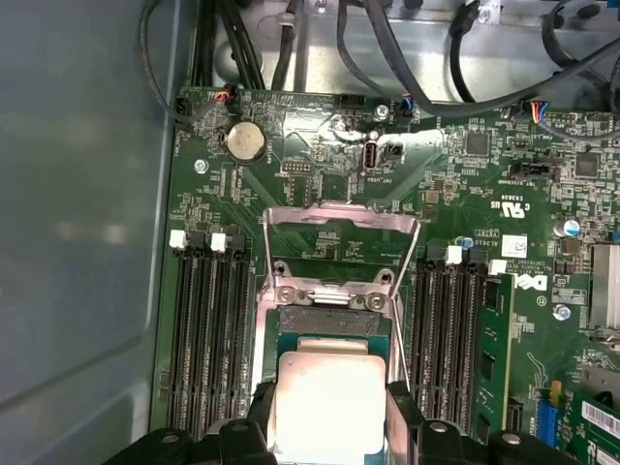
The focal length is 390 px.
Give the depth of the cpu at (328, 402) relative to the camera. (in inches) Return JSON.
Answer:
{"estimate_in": 5.9}
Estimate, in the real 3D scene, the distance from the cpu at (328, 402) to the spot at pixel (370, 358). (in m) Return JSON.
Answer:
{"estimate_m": 0.023}
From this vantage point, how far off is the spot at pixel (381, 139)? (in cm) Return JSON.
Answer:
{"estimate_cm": 20.4}
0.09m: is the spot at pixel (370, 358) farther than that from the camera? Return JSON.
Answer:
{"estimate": true}
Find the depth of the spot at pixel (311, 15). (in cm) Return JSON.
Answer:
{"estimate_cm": 22.1}
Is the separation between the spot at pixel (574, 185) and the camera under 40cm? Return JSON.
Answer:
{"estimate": true}
